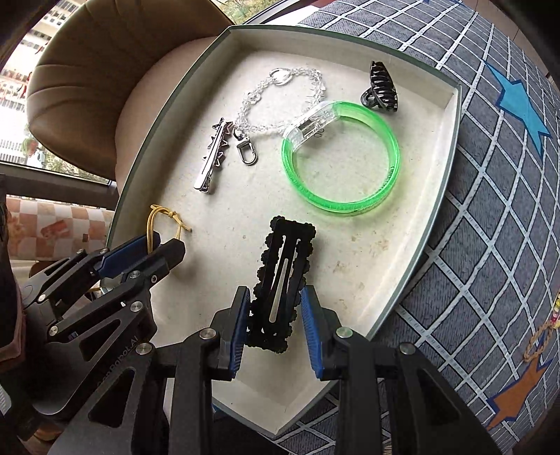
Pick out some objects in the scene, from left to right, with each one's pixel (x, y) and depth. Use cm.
1. silver hair clip: [202, 183]; 15.2 cm
2. clear beaded bracelet: [278, 76]; 14.6 cm
3. black claw clip: [285, 261]; 12.6 cm
4. green bracelet: [326, 112]; 12.9 cm
5. white tray: [361, 265]; 12.9 cm
6. black hair clip: [382, 93]; 10.3 cm

